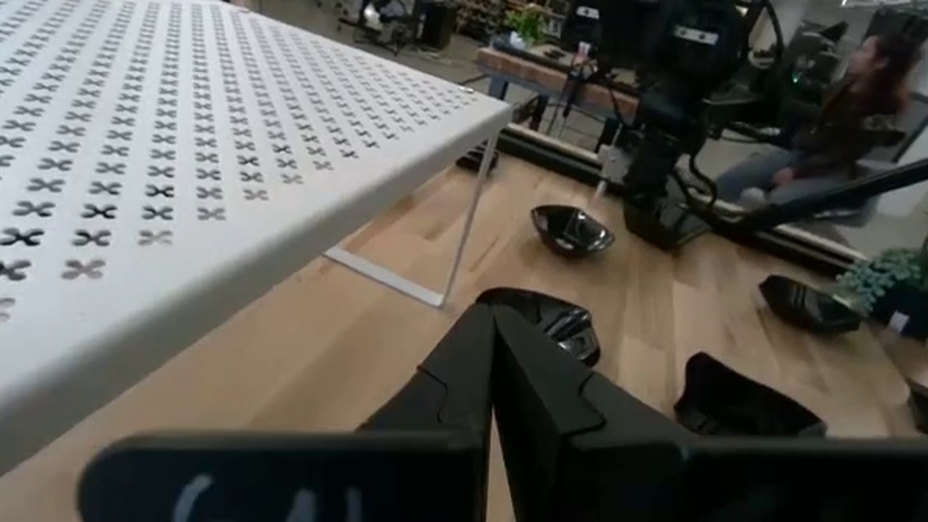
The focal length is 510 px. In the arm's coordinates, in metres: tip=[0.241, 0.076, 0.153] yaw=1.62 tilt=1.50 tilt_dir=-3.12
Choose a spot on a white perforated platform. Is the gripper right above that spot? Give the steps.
White perforated platform: pixel (183, 139)
Spot straight below the gripper: (493, 347)
Offset right in the picture ≈ -0.099 m
Offset up in the picture ≈ 0.067 m
Picture right, in the arm's axes = (cos(yaw), sin(yaw)) = (cos(1.62), sin(1.62)) = (-0.049, 0.999)
Picture up, in the arm's axes = (-sin(yaw), cos(yaw)) = (-0.999, -0.049)
Move = offset right × picture right + offset up × picture up = -0.099 × (-0.049, 0.999) + 0.067 × (-0.999, -0.049) = (-0.062, -0.102) m
Goal = tip + move = (0.241, 0.076) + (-0.062, -0.102) = (0.179, -0.026) m
Distance to move = √((-0.062)² + (-0.102)²) = 0.119 m
Lined up (within 0.02 m)? 0.119 ≥ 0.02, so no
